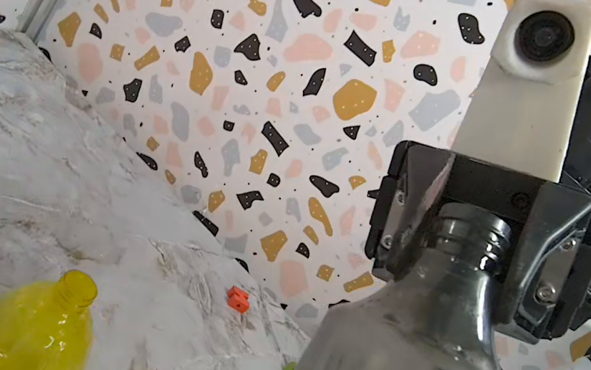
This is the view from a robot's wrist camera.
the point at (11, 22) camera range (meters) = 0.80
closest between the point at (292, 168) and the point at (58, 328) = point at (58, 328)
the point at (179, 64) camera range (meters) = 0.80
